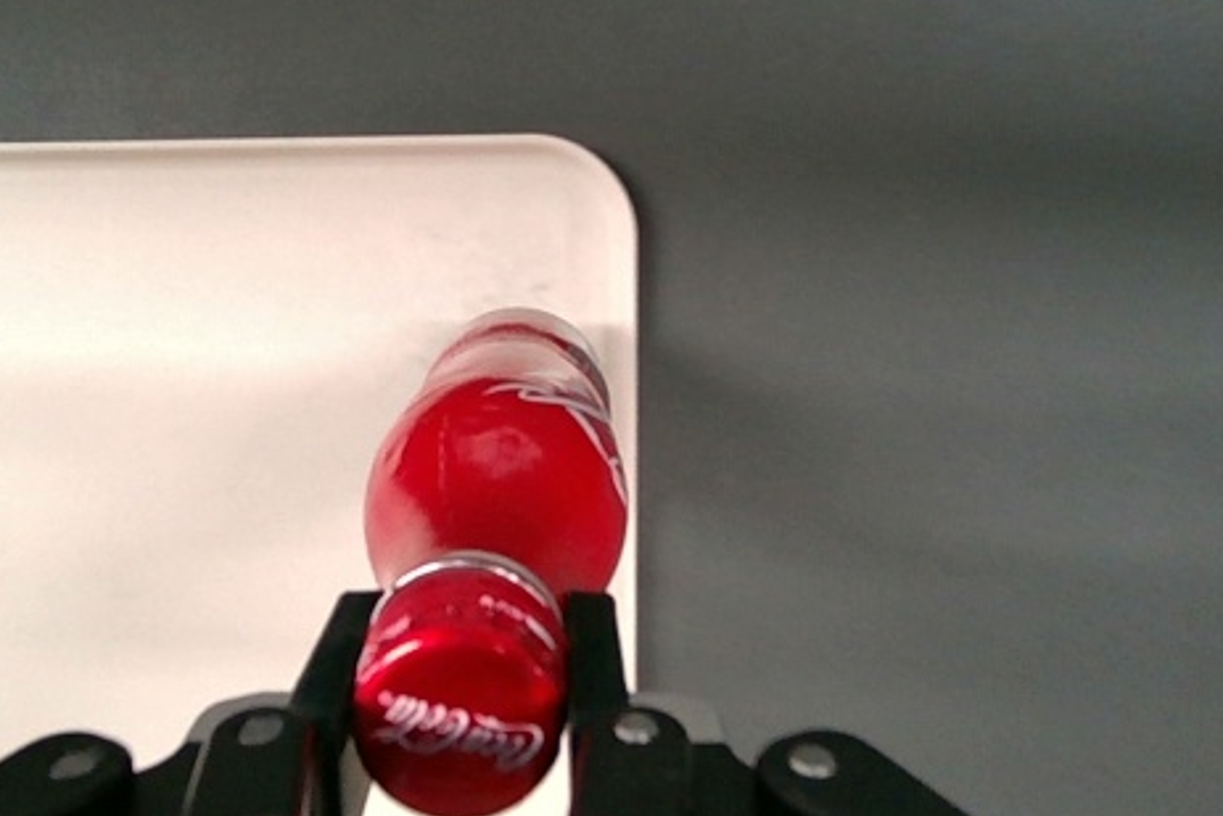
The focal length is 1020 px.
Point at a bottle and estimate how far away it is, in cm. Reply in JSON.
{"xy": [497, 497], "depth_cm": 17.2}
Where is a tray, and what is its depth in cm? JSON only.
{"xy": [27, 418], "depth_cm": 35.1}
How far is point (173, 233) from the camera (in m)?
0.344
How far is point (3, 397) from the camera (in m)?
0.352
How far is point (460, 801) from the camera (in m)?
0.124
